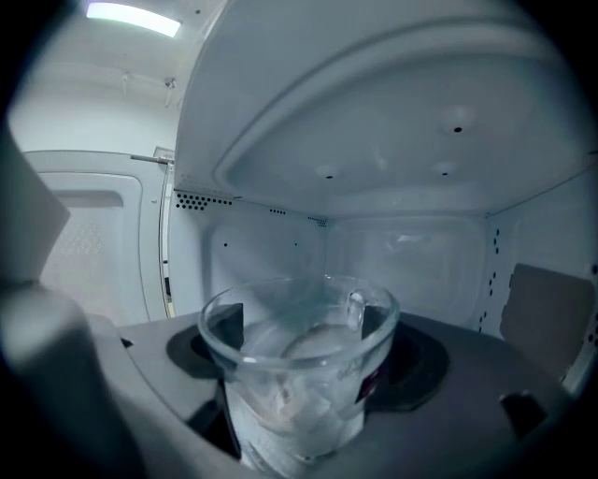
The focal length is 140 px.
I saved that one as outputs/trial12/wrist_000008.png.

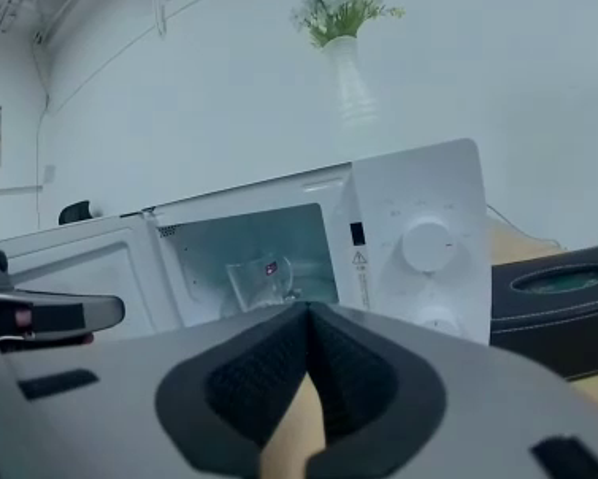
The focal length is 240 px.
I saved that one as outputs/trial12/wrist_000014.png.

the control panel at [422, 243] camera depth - 16.0 centimeters.
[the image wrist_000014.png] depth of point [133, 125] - 119.1 centimeters.
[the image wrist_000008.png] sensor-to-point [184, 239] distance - 11.8 centimeters.
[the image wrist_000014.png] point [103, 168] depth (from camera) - 135.9 centimeters.
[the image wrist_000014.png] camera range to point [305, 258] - 57.2 centimeters.
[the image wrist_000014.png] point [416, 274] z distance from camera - 18.2 centimeters.
